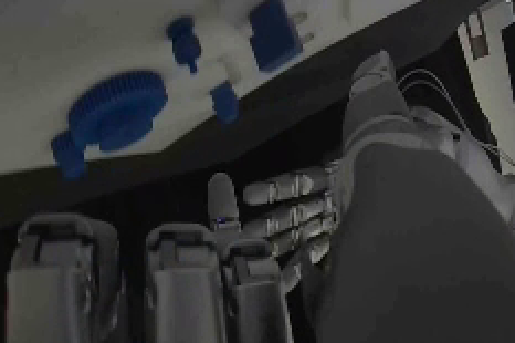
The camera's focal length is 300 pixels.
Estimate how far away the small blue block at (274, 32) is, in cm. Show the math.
Physical size ≈ 2.0 cm
Edges: (253, 43), (293, 23)
Size in the image = √((293 - 253)² + (43 - 23)²) = 45 px
Depth = focal length × physical size / size in the image = 300 × 2.0 / 45 = 13.3 cm
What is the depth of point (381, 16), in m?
0.25
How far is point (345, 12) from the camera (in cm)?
20.3
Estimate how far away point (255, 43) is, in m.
0.14
